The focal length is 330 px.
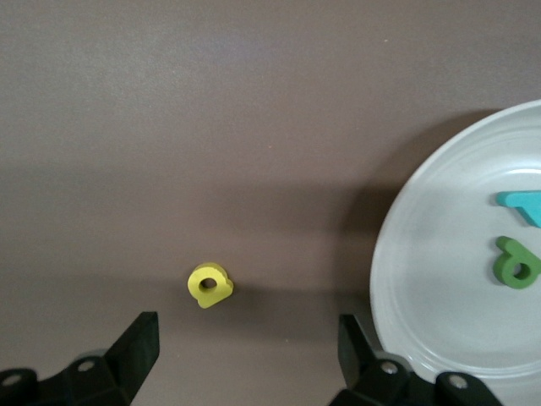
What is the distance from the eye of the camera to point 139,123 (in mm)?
192

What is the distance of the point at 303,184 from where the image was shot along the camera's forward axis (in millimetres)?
200

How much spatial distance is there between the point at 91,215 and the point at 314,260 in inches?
5.63

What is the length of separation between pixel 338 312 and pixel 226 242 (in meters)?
0.088

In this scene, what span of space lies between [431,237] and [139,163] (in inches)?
7.24

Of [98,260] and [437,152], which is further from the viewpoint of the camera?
[98,260]

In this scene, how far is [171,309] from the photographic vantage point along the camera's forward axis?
216 millimetres

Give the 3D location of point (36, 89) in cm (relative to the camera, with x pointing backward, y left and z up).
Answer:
(-18.7, 13.6, 6.7)

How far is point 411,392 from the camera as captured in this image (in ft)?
0.328

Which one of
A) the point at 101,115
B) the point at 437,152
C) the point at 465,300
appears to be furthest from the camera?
the point at 465,300

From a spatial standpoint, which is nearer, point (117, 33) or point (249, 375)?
point (117, 33)

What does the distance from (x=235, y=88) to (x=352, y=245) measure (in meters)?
0.119

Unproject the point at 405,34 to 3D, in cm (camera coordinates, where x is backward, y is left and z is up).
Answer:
(-18.3, -7.5, 9.6)

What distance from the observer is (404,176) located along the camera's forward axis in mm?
199

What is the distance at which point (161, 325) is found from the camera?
0.218 meters

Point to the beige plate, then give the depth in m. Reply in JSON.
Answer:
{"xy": [439, 253], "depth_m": 0.203}

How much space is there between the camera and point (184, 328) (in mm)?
219

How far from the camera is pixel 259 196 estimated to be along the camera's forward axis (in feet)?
0.660
